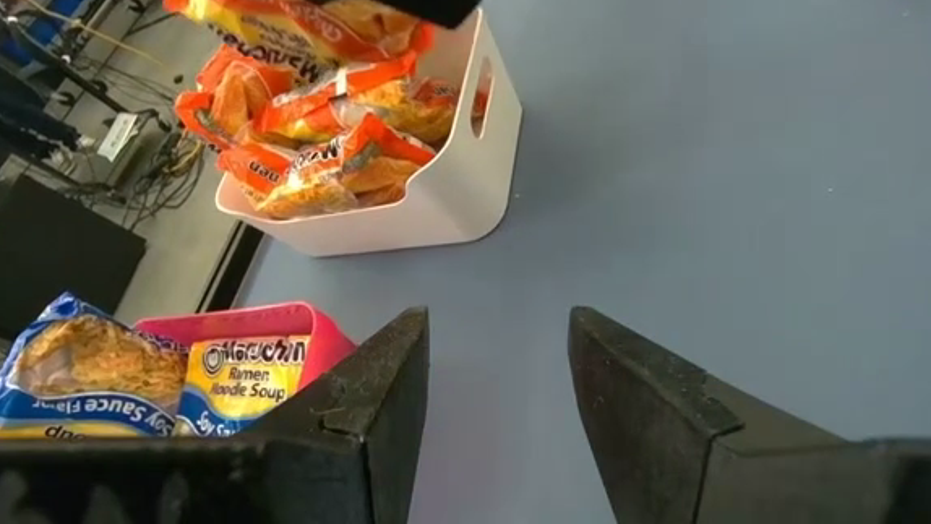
**whats the distance gripper tips -> the white plastic bin at [417, 208]
Use cm. Roughly is fine. Just the number.**
20

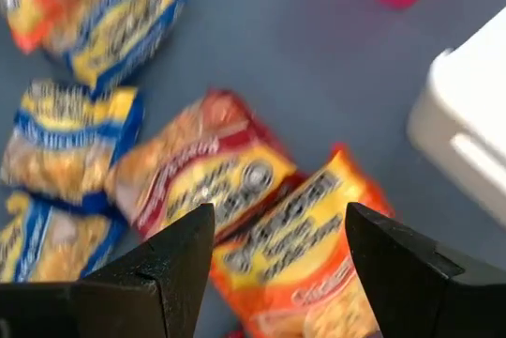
**whats the distance gripper tips -> the red-orange packet at [199, 183]
Use cm. Roughly is fine. Just the number.**
13

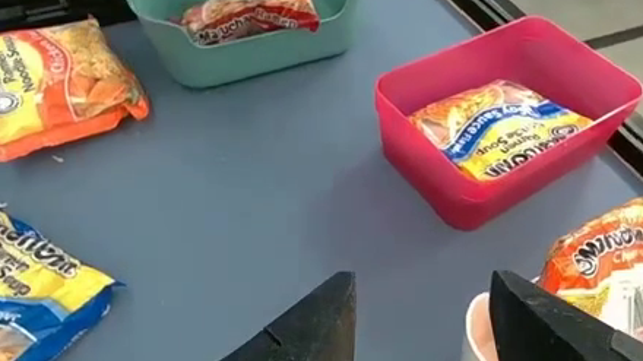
**whats the distance gripper tips -> the red bin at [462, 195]
Use cm. Roughly is fine. Just the number.**
22

